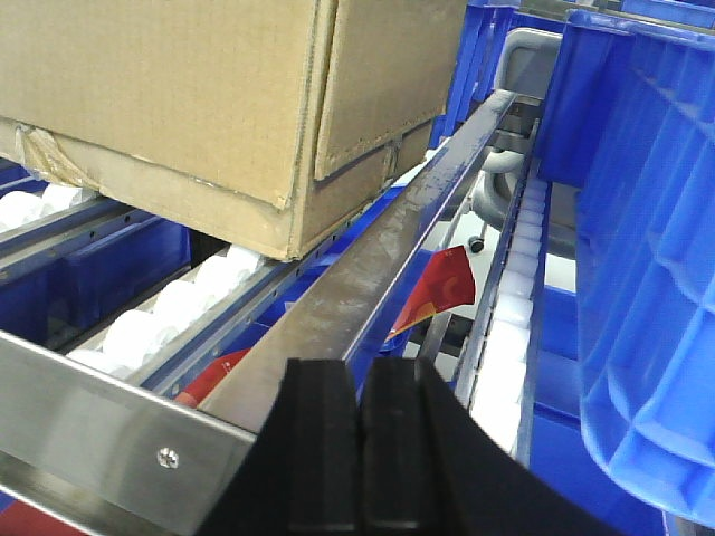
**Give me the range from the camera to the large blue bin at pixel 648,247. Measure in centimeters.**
25.3

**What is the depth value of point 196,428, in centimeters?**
19.1

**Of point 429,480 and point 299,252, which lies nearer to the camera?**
point 429,480

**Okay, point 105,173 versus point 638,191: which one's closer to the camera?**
point 638,191

